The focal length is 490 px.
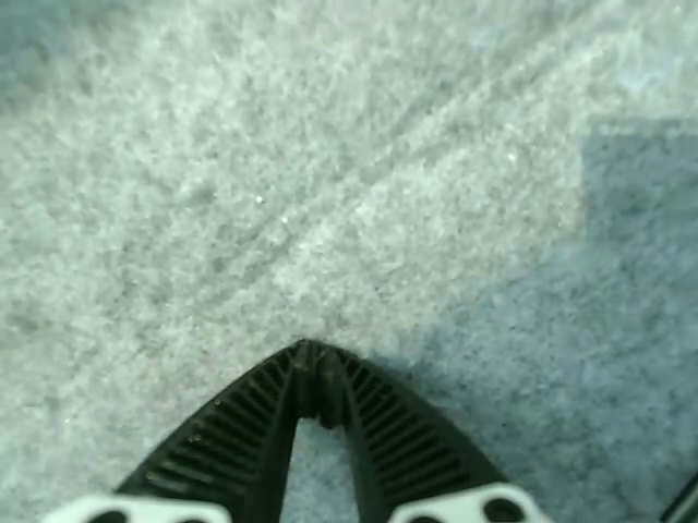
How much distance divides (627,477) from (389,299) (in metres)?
0.076

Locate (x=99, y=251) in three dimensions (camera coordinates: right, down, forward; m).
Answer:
(-0.058, -0.002, 0.109)

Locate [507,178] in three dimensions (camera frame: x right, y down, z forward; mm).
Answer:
(30, -17, 101)

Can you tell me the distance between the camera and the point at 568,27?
0.092 meters

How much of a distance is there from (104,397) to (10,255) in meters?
0.039

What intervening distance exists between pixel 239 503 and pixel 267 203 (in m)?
0.057

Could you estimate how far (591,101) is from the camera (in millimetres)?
96

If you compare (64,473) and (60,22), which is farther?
(64,473)

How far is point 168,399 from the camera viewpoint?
0.394ft

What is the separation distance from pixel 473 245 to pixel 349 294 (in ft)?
0.096

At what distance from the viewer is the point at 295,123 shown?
0.099m

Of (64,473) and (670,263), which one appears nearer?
(670,263)

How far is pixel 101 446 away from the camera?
4.92 inches

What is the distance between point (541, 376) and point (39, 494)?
134mm

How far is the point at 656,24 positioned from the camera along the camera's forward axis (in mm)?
92

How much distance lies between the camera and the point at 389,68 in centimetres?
9.6

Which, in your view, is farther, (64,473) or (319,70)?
(64,473)

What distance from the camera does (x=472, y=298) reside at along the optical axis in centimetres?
10.9

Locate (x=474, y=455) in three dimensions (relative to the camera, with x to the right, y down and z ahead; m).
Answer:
(0.020, 0.034, 0.086)

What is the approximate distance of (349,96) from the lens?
0.319ft

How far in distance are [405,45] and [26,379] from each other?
4.60 inches
